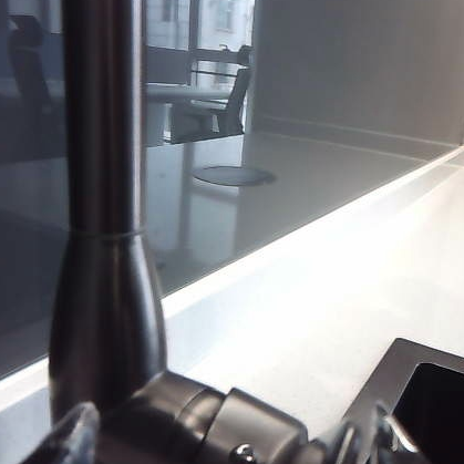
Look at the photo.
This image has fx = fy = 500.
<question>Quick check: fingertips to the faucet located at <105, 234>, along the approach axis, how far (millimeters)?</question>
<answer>The approach-axis offset between the TCP and the faucet located at <105, 234> is 73 mm.</answer>
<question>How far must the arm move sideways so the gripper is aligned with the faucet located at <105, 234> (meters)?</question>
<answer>Centering the tool tip on the faucet located at <105, 234> calls for a sideways translation of 0.047 m to the left.</answer>
